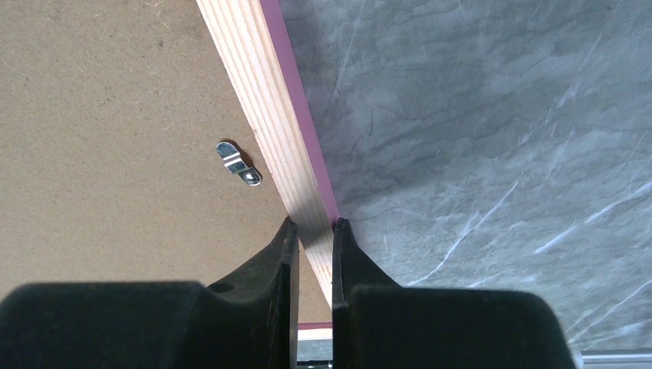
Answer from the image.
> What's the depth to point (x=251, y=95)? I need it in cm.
Approx. 11 centimetres
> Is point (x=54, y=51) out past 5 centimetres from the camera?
Yes
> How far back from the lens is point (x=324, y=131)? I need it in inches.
Approx. 5 inches
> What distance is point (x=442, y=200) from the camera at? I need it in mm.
Approx. 152 millimetres
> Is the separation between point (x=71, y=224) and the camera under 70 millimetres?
No
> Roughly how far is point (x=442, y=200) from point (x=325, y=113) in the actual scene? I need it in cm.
Approx. 7 centimetres
